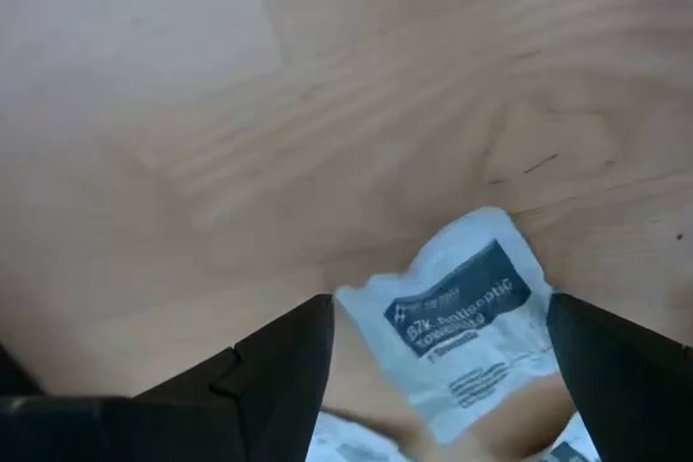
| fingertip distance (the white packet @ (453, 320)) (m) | 0.008 |
